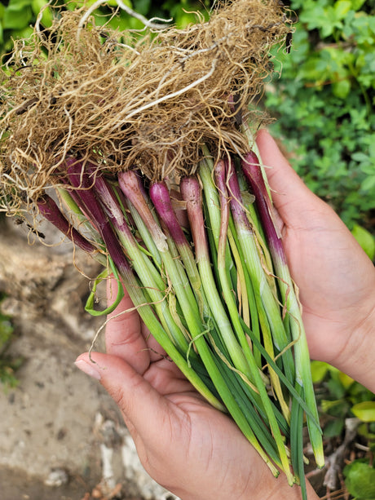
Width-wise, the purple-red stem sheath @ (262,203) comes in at 1 cm.
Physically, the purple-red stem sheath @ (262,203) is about 7 cm in length.
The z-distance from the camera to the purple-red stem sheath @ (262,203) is 35 cm.
